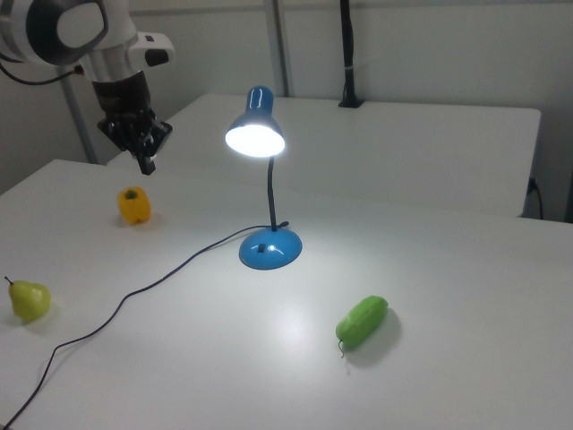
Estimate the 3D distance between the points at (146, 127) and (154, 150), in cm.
3.9
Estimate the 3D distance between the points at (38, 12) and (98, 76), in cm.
14.0
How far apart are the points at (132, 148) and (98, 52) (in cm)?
17.8
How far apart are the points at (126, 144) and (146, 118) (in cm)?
7.1
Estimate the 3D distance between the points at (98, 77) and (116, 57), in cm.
3.9
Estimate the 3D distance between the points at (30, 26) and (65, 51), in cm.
4.5
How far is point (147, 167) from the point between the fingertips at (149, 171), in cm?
1.9
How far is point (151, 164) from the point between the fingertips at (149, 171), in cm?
2.4
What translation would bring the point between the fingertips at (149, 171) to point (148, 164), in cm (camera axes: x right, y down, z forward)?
0.4, -1.0, -2.2
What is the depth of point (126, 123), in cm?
83.2
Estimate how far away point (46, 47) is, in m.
0.631
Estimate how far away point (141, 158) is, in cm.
87.1
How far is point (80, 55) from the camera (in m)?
0.674
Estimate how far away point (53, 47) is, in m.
0.634
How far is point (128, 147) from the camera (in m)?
0.866
